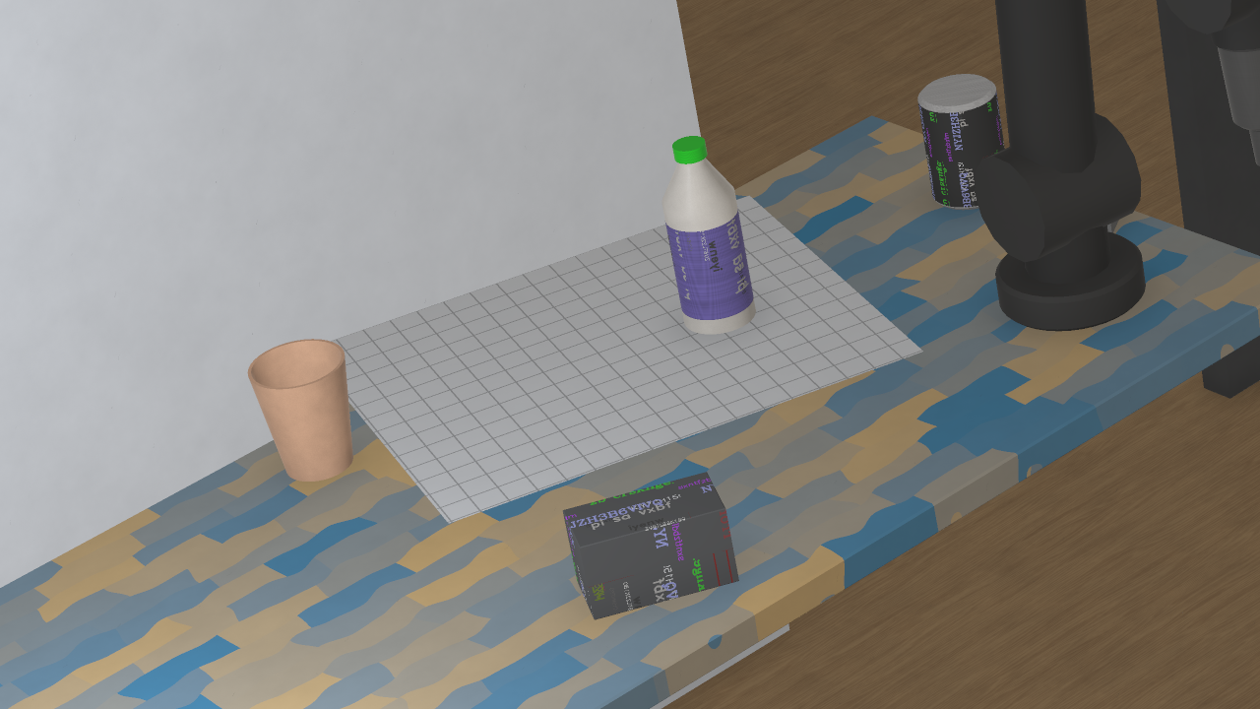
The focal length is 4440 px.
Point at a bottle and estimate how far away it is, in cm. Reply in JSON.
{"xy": [707, 243], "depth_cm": 401.2}
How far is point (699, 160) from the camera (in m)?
3.994
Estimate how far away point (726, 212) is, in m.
4.008
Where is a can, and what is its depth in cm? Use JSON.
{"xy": [959, 135], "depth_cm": 414.3}
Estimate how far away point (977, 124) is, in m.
4.141
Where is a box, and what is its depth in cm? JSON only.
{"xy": [651, 546], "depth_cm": 364.8}
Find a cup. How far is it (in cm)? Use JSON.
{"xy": [306, 406], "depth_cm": 389.9}
